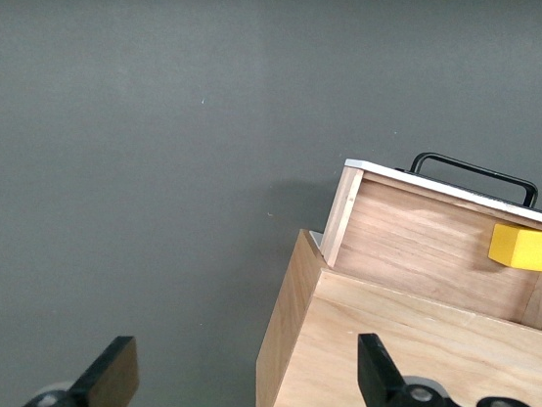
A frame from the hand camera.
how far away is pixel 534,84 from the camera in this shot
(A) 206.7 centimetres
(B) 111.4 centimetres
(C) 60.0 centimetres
(C) 60.0 centimetres
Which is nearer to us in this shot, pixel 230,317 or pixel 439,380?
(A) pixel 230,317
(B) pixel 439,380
(B) pixel 439,380
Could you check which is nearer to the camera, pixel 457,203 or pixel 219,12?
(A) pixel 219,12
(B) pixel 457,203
(B) pixel 457,203
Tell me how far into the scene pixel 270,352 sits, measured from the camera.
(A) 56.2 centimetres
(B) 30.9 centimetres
(A) 56.2 centimetres
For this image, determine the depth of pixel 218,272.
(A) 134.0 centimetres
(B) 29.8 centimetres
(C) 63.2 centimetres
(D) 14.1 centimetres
(C) 63.2 centimetres
